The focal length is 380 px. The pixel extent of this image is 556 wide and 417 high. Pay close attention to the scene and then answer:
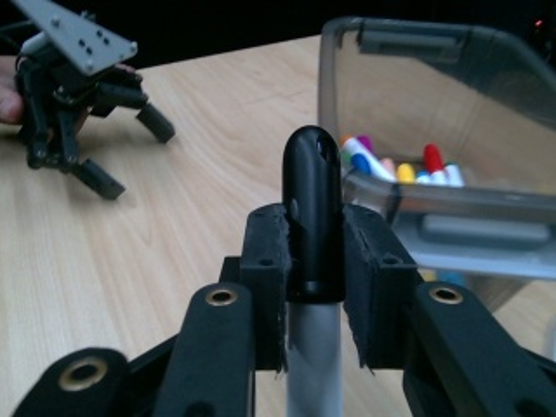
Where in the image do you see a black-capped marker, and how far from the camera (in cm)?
(310,209), 10.1 cm

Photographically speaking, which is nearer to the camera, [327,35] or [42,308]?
[42,308]

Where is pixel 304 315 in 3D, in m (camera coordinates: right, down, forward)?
(0.007, 0.027, 0.094)

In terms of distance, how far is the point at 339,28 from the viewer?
0.32 m

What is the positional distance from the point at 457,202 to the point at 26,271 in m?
0.29

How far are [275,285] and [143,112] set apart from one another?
351 mm

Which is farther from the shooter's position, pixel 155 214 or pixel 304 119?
pixel 304 119

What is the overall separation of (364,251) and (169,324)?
20.8 cm

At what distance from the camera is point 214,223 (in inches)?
12.68

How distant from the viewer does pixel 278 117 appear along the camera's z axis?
451 millimetres

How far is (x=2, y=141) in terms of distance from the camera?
398 mm

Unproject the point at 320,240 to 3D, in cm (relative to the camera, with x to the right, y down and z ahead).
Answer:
(1.1, 0.8, 9.7)

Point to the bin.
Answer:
(471, 113)

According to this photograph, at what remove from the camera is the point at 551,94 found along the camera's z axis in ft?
0.82

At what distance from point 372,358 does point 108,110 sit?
374 mm

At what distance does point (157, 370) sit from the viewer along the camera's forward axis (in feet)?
0.22

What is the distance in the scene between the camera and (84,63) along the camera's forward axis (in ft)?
0.92

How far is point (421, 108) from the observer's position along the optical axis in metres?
0.37

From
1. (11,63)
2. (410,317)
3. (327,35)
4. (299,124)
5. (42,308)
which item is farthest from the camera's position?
(299,124)
